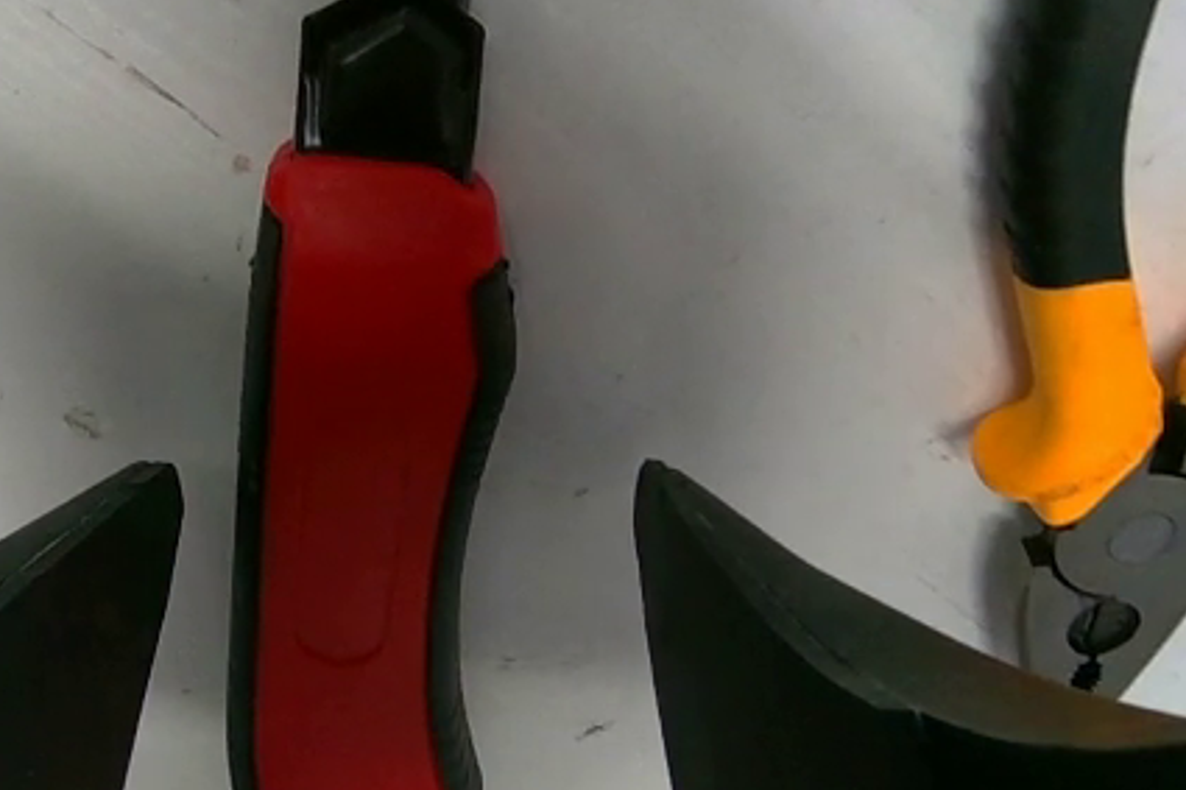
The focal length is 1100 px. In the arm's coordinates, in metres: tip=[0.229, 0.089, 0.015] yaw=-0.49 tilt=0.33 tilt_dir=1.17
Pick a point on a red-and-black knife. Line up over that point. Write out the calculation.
Red-and-black knife: at (378, 339)
Going straight down, the gripper lands at: (403, 490)
Error right in the picture ≈ -0.003 m
Error up in the picture ≈ 0.028 m
Picture right, in the arm's axes = (cos(yaw), sin(yaw)) = (cos(-0.49), sin(-0.49)) = (0.882, -0.471)
Picture up, in the arm's axes = (-sin(yaw), cos(yaw)) = (0.471, 0.882)
Move = error right × picture right + error up × picture up = -0.003 × (0.882, -0.471) + 0.028 × (0.471, 0.882) = (0.011, 0.026) m
Goal = tip + move = (0.229, 0.089) + (0.011, 0.026) = (0.240, 0.115) m
Distance to move = √(0.011² + 0.026²) = 0.028 m
Lined up before moving (within 0.02 m)? 0.028 ≥ 0.02, so no
